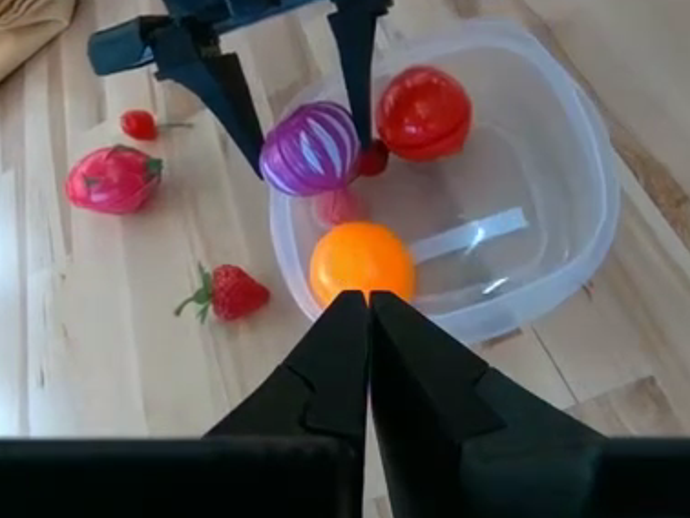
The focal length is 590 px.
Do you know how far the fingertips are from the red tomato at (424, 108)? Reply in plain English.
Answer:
About 20.9 centimetres.
